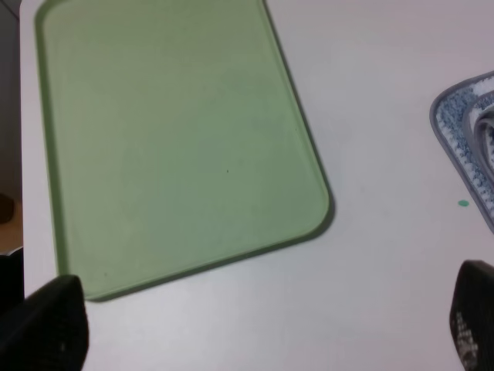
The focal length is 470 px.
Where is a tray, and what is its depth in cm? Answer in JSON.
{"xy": [178, 139], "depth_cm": 48.8}
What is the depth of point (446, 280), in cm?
39.2
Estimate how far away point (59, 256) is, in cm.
46.1
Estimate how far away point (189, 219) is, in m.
0.45
